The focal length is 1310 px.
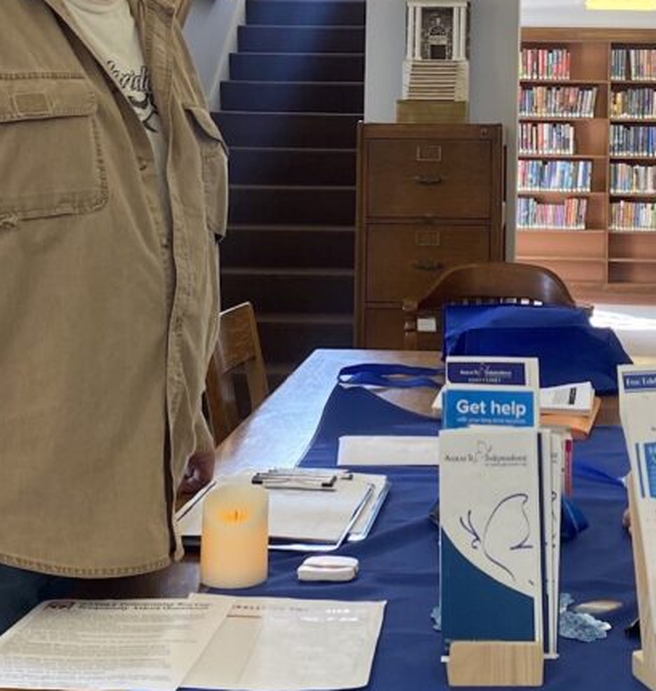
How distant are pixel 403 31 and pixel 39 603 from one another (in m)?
4.15

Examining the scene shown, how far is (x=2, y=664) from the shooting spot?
1.24 meters

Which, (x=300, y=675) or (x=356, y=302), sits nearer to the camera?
(x=300, y=675)

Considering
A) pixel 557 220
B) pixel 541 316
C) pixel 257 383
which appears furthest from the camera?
pixel 557 220

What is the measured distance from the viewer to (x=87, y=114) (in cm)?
141

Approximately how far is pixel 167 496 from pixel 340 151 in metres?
5.39

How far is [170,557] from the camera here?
56.9 inches

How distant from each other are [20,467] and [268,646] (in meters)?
0.31

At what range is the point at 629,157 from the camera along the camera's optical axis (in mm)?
10900

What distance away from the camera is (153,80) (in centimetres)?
157

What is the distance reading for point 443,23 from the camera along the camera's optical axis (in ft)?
16.6

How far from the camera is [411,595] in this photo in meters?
1.41

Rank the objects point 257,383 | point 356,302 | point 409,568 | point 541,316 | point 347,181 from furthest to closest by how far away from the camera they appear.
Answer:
point 347,181 → point 356,302 → point 257,383 → point 541,316 → point 409,568

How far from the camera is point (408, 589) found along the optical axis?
1.43 metres

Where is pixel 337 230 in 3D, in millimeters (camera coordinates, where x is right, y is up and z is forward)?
(51, 557, 6332)

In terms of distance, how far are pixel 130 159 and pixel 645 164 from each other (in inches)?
394

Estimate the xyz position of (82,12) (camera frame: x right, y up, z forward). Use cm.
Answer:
(-27, 38, 151)

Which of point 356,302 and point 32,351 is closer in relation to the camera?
point 32,351

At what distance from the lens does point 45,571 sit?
1.35 metres

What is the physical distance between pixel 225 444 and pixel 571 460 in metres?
0.58

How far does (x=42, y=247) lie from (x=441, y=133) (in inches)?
142

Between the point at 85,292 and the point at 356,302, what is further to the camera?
the point at 356,302

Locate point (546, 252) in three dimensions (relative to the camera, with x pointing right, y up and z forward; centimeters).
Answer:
(185, 79, 1099)
